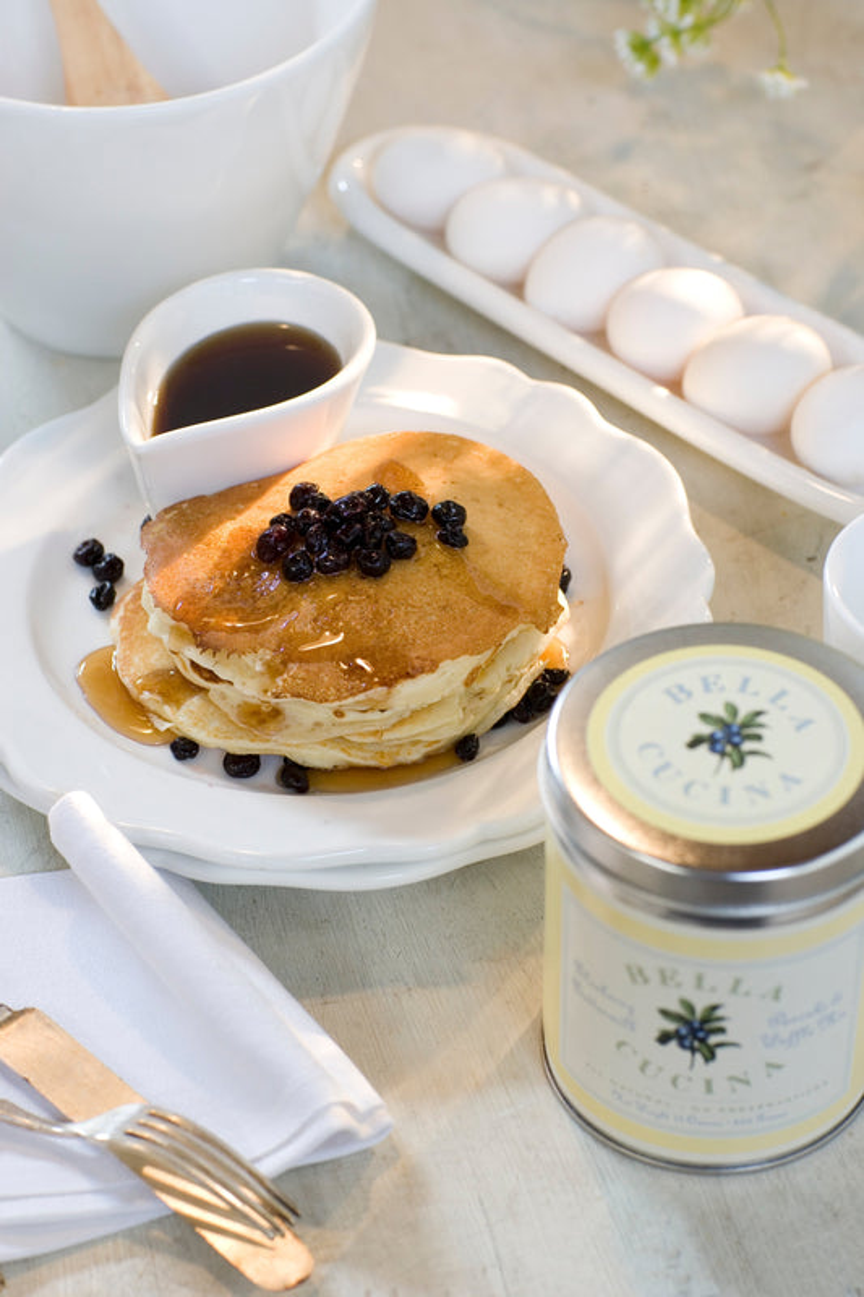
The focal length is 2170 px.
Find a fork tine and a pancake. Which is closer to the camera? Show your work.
Fork tine: at (201, 1179), depth: about 53.9 cm
Pancake: at (347, 620), depth: about 64.8 cm
Depths: 53.9 < 64.8
Answer: fork tine
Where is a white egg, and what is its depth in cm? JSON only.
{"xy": [756, 372], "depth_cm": 74.8}
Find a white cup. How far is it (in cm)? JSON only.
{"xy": [248, 428], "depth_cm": 69.6}
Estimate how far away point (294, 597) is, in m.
0.655
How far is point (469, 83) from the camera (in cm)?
99.5
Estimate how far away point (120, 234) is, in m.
0.760
